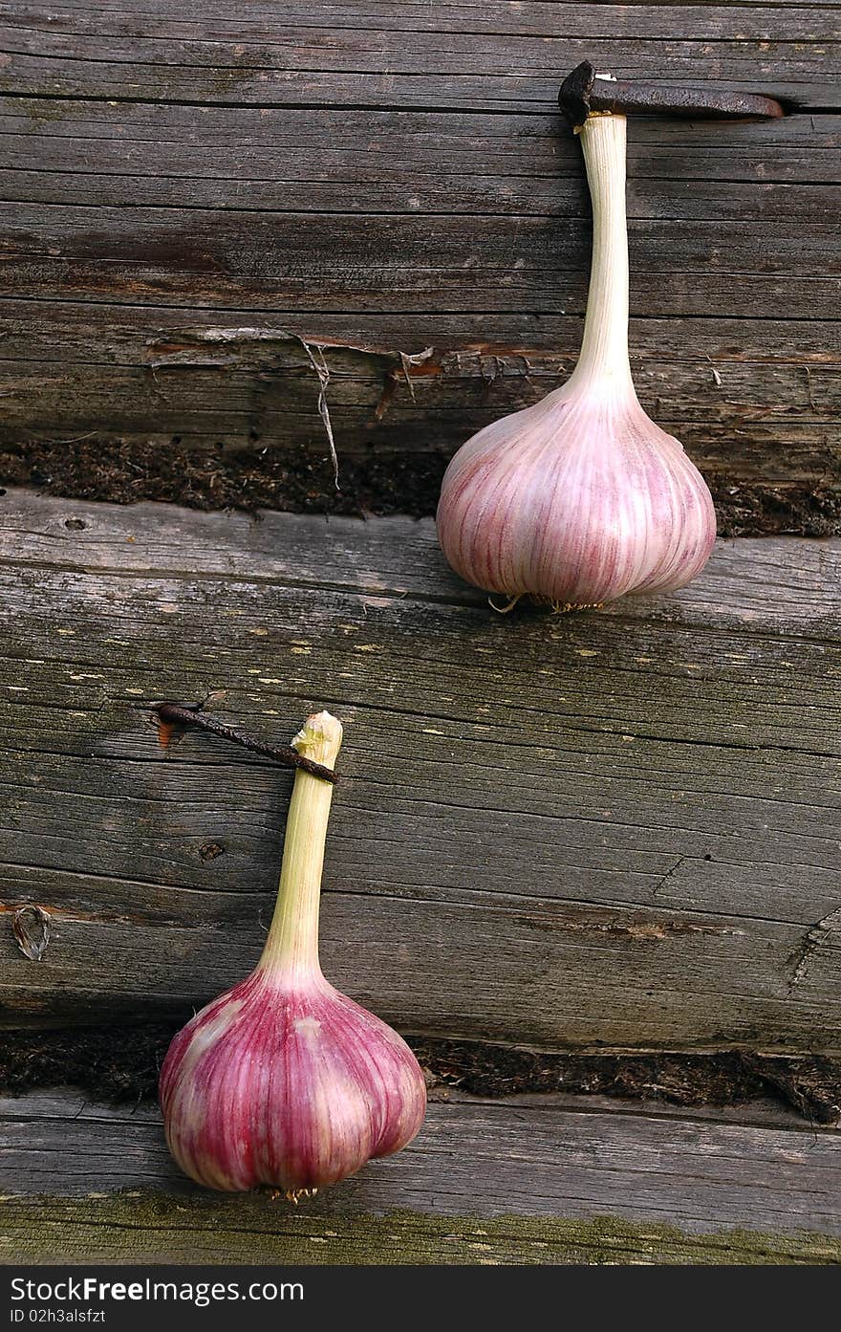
From the lens, the rusty nail near (654, 98) is about 295 millimeters away.
The range from the camera to the garlic stem near (607, 261) is 298 millimeters.
As the crow flies, the rusty nail near (654, 98) to the garlic bulb hanging from metal pin near (580, 456) is 81 millimeters.
